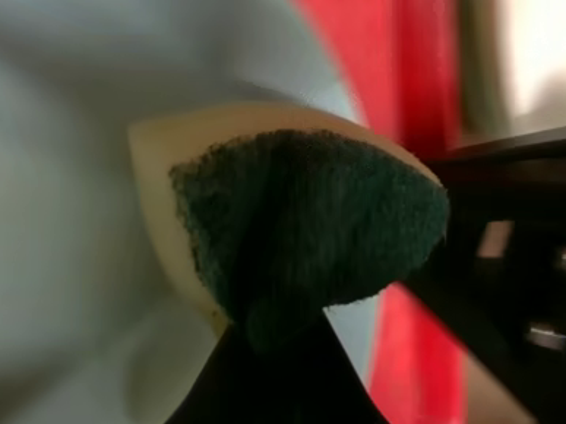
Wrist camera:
To point the jaws dead-on at the sponge near (x=307, y=208), how much should they move horizontally and vertically in the tool frame? Give it in centimetres. Count right and down as positive. (0.5, -3.2)
From the camera, how far is the sponge near (x=307, y=208)? Give it in centimetres. 7.6
